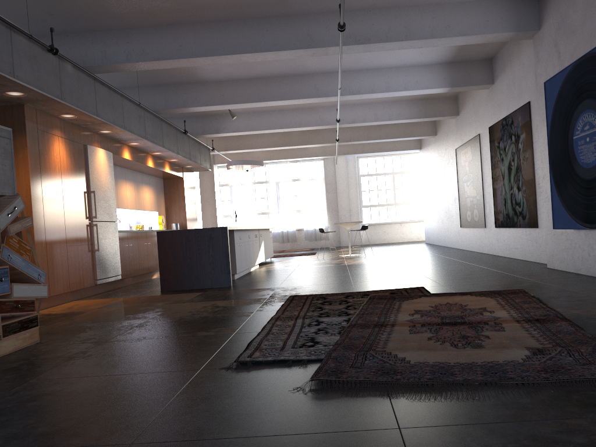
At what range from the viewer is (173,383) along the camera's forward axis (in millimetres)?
2960

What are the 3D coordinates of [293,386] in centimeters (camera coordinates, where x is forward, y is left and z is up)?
(274, 14, -81)

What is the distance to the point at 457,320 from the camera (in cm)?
403

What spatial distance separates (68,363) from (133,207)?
27.7ft

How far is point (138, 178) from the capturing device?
11990 millimetres

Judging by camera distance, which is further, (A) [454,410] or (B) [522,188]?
(B) [522,188]

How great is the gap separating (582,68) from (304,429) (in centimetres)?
599

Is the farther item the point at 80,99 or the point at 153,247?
the point at 153,247

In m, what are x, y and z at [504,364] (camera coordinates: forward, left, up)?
(2.77, -0.99, -0.70)

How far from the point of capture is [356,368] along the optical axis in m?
2.91

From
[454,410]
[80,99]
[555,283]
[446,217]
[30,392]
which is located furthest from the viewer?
[446,217]

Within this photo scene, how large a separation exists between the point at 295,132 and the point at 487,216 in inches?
283

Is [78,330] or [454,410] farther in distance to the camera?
[78,330]

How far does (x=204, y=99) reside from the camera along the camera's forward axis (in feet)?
34.5

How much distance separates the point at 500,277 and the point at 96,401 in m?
5.51

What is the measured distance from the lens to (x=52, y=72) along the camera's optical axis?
6.55 metres

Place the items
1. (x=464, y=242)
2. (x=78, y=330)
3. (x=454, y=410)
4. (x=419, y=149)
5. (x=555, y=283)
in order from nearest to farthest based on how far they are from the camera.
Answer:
(x=454, y=410) → (x=78, y=330) → (x=555, y=283) → (x=464, y=242) → (x=419, y=149)

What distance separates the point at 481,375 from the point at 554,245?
5484mm

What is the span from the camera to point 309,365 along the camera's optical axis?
3.15 metres

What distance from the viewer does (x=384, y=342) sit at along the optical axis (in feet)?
11.5

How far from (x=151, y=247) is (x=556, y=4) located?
8589 mm

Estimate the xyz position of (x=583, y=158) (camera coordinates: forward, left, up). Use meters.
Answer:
(6.42, -3.28, 0.95)

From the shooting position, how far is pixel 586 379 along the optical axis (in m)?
2.52
